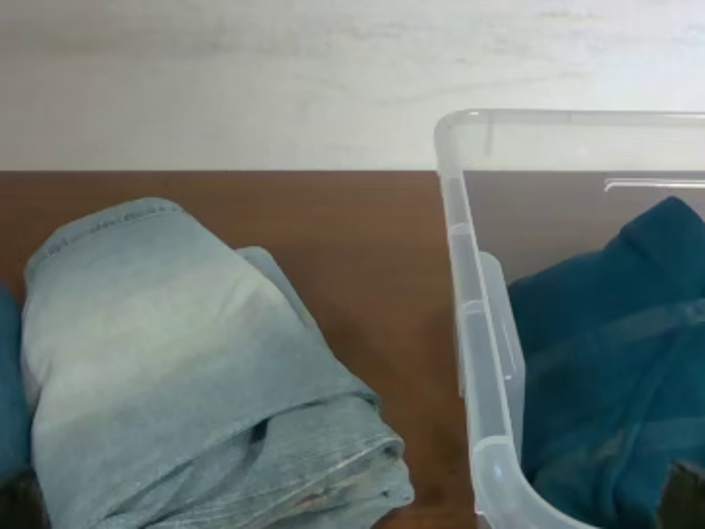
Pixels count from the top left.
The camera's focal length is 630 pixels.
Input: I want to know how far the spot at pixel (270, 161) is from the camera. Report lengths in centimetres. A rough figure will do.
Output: 63 centimetres
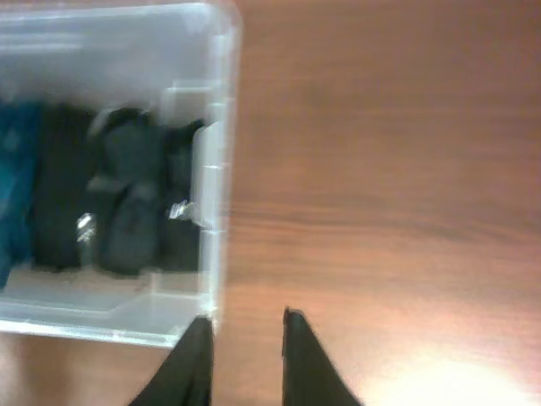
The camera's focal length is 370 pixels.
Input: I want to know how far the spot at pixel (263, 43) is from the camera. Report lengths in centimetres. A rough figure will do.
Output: 43 centimetres
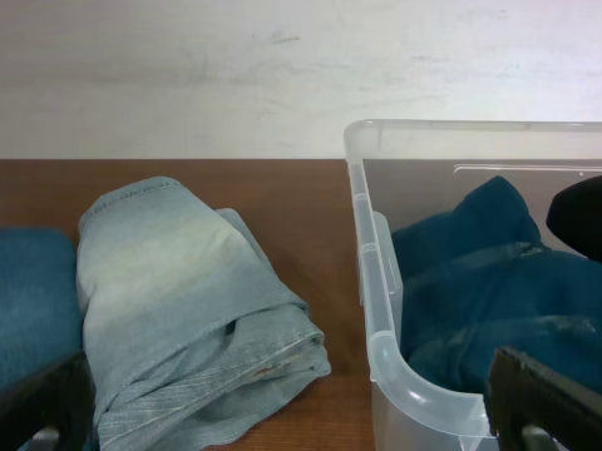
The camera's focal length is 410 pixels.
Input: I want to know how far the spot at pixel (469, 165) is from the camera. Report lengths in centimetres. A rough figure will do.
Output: 36 centimetres
